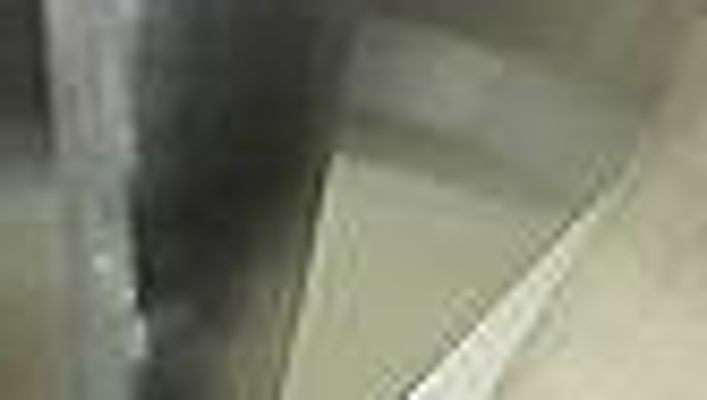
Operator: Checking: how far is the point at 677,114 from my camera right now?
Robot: The point at 677,114 sits about 807 millimeters away.
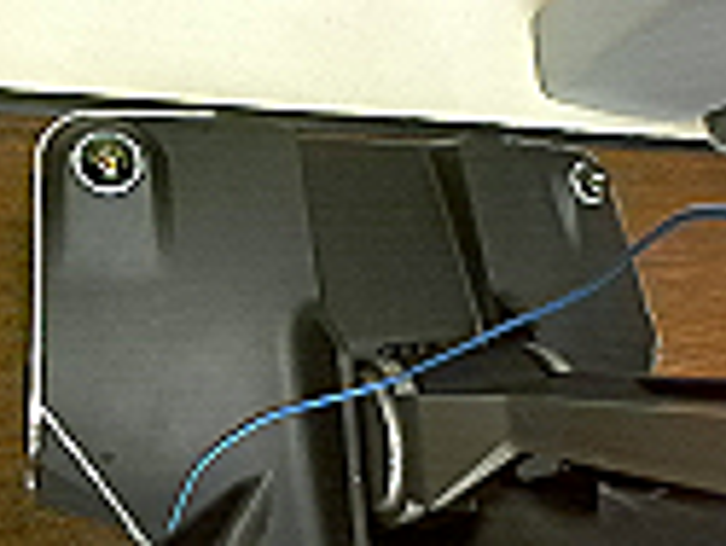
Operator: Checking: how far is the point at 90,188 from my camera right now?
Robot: The point at 90,188 sits about 417 millimeters away.
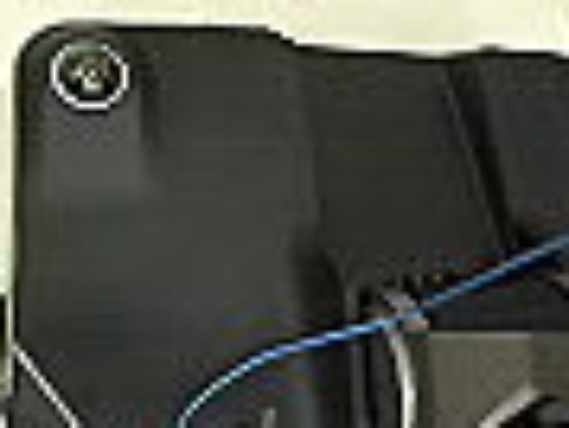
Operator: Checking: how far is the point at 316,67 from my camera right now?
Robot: The point at 316,67 sits about 557 millimeters away.
